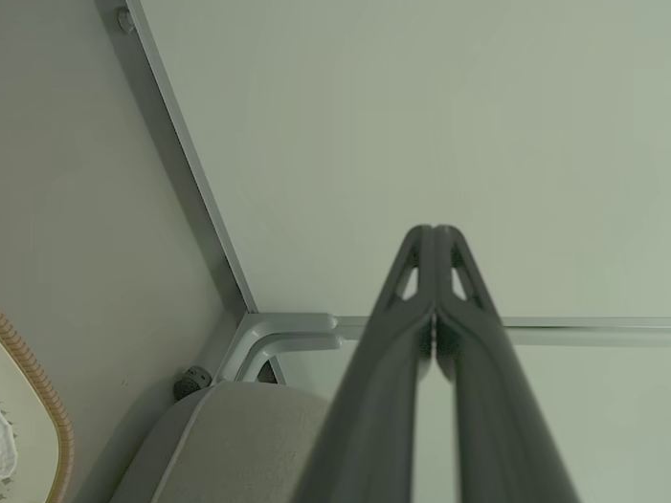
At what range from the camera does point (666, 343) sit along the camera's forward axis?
76.3cm

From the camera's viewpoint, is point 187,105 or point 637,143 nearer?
point 637,143

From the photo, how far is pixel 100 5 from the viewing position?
0.668 meters

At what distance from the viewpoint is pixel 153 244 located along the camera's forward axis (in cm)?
79.8

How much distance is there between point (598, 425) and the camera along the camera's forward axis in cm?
95.6

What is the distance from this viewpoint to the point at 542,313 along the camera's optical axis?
801mm

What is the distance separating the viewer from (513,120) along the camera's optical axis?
1.951 ft

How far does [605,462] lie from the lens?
1.033 m

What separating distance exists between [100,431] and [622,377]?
2.883ft

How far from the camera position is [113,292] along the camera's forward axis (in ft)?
2.354

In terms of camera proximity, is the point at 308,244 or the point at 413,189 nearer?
the point at 413,189

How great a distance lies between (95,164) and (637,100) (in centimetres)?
72.0

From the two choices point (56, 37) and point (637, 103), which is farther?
point (56, 37)

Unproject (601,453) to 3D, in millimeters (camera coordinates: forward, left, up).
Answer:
(1013, -604, -468)

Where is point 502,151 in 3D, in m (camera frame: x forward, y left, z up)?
(0.628, -0.234, 0.141)

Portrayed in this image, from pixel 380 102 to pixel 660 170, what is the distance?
0.402 m

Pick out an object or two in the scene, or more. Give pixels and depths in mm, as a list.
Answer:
- pale wall panel [572,77]: 537 mm

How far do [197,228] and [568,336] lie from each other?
0.707 metres
